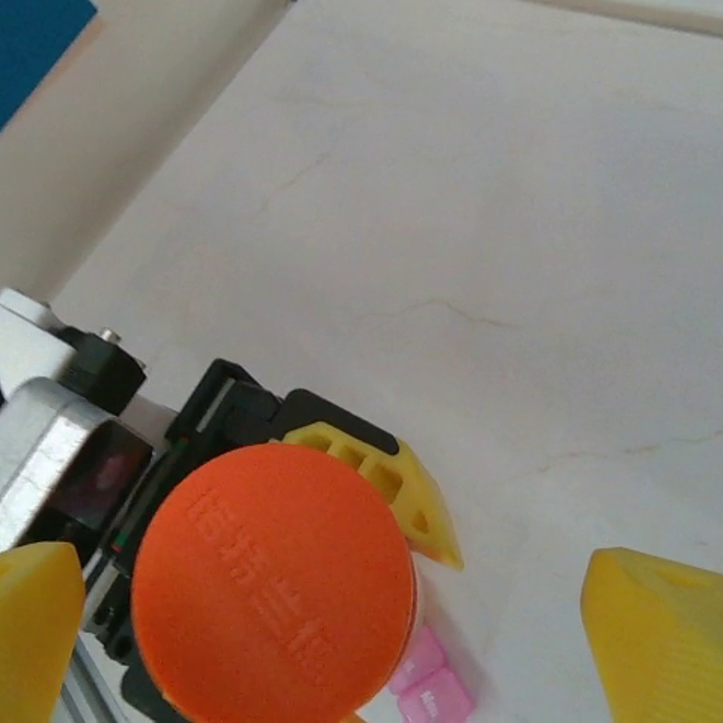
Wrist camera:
Is the orange cap @ 274,583 left or right of the gripper, and by how much? Give it in inches. Positive means right.
-0.4
Estimate the vertical offset, in the gripper's frame, from the end-effector axis to the orange cap @ 274,583. Give it in inches. Count down as positive.
0.2
